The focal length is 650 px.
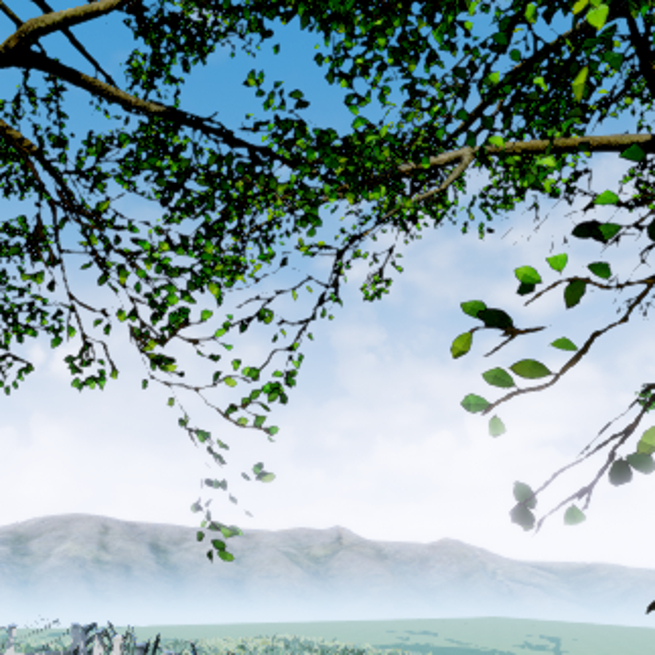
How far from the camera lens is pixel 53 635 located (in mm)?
53672

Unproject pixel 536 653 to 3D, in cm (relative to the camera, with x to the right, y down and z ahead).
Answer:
(1412, 2290, 4702)

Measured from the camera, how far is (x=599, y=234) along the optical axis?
148 inches

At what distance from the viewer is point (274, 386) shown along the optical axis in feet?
42.3

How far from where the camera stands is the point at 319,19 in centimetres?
775

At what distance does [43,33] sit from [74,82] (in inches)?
31.1

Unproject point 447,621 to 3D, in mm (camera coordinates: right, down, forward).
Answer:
(13904, 36129, 81059)

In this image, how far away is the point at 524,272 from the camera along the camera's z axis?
388cm

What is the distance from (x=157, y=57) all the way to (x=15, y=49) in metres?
13.6

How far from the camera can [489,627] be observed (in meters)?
71.8

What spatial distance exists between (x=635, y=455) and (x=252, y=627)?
70.9 metres

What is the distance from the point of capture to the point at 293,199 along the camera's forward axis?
21.3 metres

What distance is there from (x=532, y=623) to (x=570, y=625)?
14.5 ft

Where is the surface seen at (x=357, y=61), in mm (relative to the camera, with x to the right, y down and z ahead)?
(401, -4421, 11110)

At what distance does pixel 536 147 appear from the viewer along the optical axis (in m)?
17.9

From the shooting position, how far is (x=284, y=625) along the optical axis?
230ft
